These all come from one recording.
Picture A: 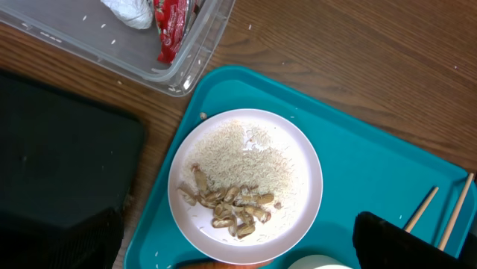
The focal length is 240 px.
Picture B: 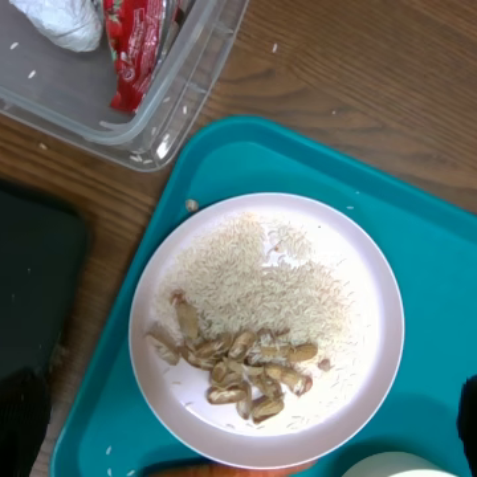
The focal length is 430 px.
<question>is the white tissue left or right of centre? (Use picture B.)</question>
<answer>left</answer>
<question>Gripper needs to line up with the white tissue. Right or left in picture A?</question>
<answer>left</answer>
